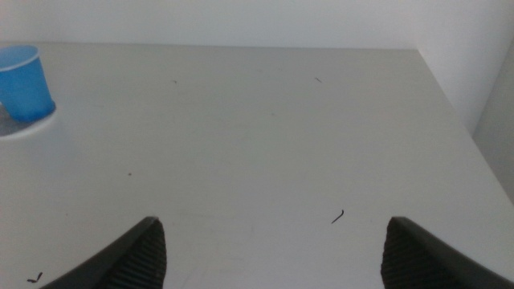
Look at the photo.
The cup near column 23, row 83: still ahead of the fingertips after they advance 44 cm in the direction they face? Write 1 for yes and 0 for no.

0

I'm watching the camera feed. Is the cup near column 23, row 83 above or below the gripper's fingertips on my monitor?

above

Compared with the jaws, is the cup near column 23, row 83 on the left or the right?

left

